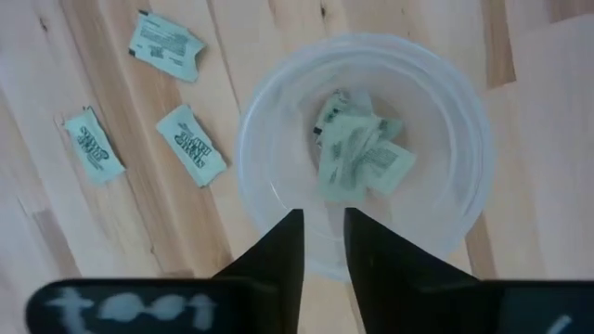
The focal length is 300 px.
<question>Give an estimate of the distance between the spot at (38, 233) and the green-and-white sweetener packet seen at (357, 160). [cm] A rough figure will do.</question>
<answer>33 centimetres</answer>
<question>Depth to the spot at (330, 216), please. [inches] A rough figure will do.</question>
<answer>9 inches</answer>
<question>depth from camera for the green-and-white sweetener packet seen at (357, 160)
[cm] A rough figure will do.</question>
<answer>20 centimetres</answer>
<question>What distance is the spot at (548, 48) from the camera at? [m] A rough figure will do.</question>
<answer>0.17 metres</answer>
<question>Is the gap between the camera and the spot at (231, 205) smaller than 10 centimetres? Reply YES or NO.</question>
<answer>NO</answer>
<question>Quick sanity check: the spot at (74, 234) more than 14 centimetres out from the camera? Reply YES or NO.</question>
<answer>YES</answer>
